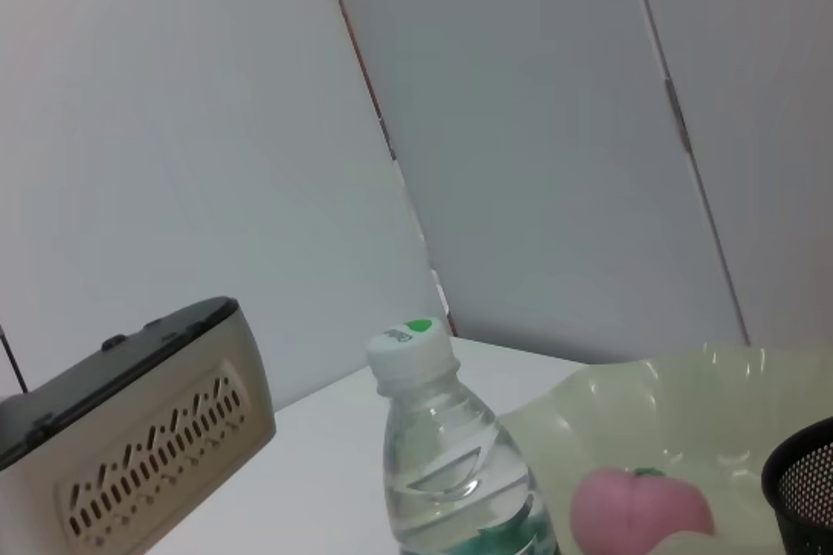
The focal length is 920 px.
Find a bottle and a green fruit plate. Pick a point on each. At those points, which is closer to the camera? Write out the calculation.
Bottle: at (455, 470), depth ≈ 34.4 cm
Green fruit plate: at (681, 401), depth ≈ 54.5 cm
Compare the depths: 34.4 < 54.5
Closer: bottle
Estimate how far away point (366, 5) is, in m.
0.867
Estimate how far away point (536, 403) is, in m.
0.559
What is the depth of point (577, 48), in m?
0.629
